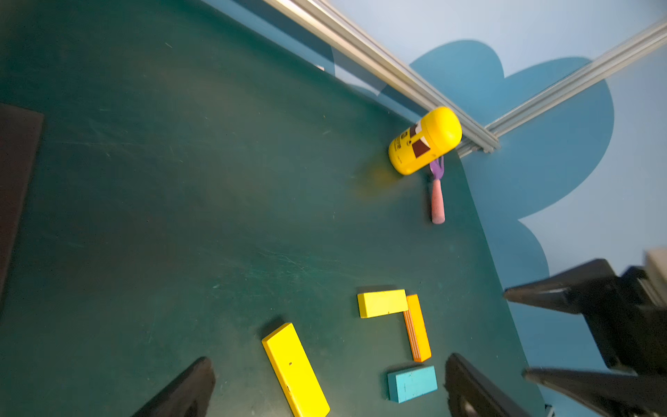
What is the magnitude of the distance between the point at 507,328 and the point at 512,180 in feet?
1.15

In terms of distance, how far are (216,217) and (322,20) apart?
0.28 metres

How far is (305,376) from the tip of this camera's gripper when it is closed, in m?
0.15

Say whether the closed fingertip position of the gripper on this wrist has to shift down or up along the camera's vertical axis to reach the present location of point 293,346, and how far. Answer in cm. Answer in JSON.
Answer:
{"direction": "down", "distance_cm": 6.2}

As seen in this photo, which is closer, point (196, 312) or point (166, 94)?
point (196, 312)

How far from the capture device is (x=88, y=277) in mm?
163

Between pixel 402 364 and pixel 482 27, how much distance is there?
0.52m

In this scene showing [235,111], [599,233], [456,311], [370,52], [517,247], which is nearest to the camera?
[235,111]

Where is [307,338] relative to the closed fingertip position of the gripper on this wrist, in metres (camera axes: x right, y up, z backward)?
(-0.023, -0.066, -0.151)

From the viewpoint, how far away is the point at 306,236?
281mm

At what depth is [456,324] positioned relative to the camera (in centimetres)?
42.3

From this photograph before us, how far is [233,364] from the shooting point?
0.658 ft

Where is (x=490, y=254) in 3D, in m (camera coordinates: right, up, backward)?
(0.425, -0.083, -0.617)

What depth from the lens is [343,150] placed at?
0.37 metres

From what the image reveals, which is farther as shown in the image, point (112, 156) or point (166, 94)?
point (166, 94)

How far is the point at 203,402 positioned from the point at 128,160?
0.644 ft

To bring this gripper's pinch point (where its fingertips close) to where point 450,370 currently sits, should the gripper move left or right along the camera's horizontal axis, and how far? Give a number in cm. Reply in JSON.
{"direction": "right", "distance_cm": 4.2}

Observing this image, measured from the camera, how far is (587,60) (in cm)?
49.3

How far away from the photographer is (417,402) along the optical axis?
315 mm

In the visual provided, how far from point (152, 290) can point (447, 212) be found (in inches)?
21.15

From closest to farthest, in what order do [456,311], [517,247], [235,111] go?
[235,111] → [456,311] → [517,247]

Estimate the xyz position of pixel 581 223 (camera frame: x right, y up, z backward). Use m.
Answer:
(0.573, -0.004, -0.531)

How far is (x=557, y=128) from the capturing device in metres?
0.56

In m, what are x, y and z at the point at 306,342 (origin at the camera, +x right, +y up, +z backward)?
(-0.024, -0.119, -0.245)

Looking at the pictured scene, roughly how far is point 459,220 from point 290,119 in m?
0.45

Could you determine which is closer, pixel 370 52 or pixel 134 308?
pixel 134 308

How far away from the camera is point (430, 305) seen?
393mm
